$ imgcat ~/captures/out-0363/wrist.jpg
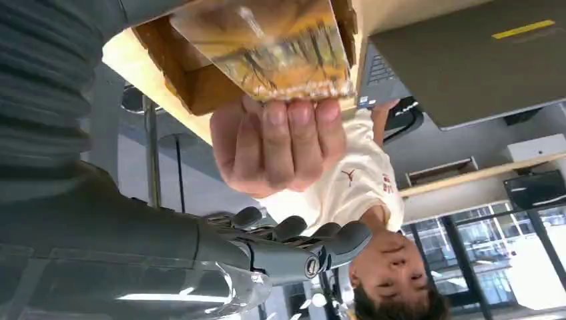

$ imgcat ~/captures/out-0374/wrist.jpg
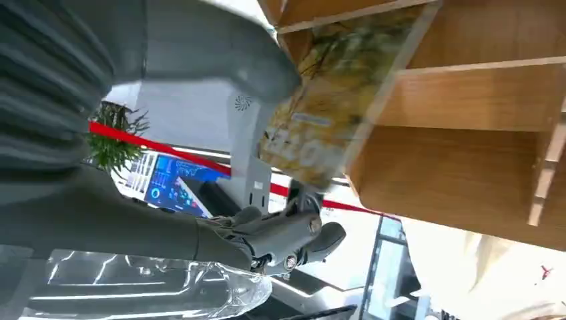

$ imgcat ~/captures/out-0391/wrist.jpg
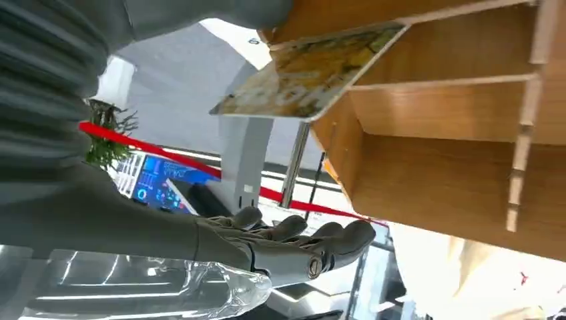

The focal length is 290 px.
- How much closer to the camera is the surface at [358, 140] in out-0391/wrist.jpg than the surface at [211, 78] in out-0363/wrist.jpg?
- 12.0 cm
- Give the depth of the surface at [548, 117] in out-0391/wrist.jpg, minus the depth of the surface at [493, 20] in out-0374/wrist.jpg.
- 5.5 cm
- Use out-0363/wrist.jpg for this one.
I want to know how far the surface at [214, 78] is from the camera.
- approximately 34.1 cm
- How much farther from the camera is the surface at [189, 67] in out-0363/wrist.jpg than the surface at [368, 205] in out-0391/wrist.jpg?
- 13.6 cm
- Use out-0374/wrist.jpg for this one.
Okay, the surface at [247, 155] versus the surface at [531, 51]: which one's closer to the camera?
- the surface at [531, 51]
